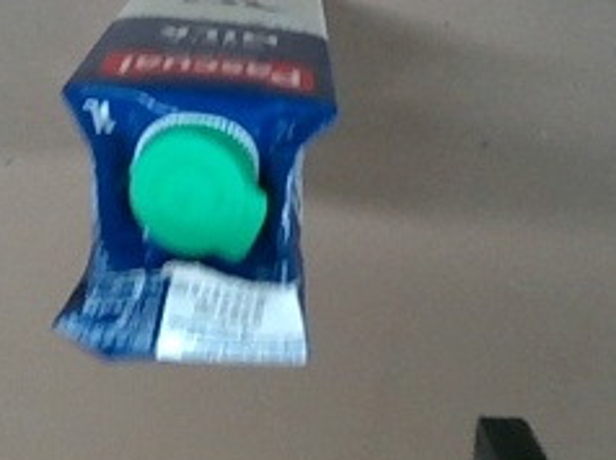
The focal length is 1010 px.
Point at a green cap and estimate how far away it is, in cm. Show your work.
Pixel: (198, 197)
Edge pixels: (192, 257), (207, 116)
Size in pixels = √((207 - 192)² + (257 - 116)²) = 142 px
Actual size ≈ 3.5 cm
Depth = focal length × actual size / size in pixels = 1010 × 3.5 / 142 = 24.9 cm
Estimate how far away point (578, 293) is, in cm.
46.5
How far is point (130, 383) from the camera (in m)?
0.485
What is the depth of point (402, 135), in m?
0.447
